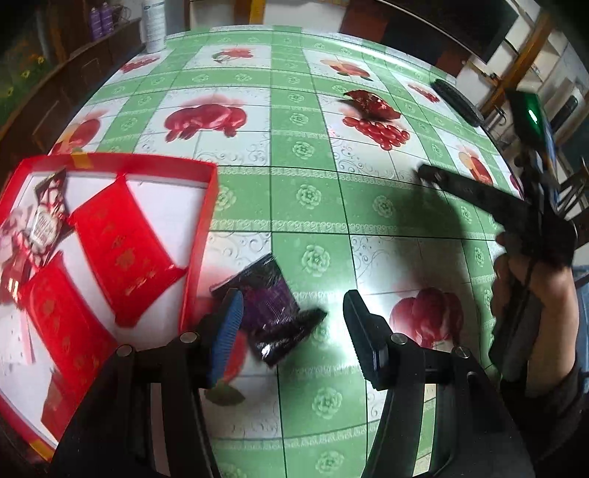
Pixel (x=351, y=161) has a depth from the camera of 20.3cm.
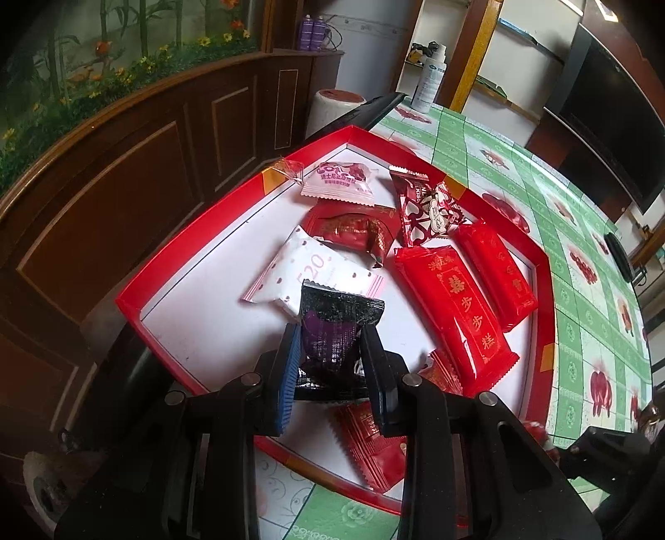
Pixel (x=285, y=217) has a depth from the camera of 18.4cm.
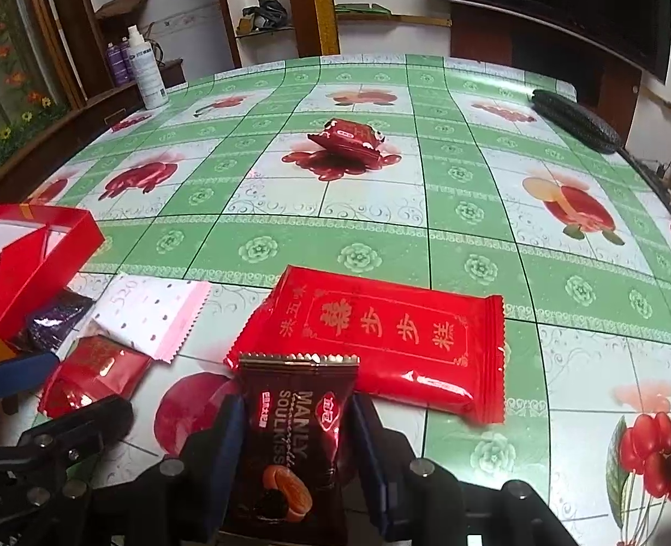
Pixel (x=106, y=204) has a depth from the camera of 25.8cm.
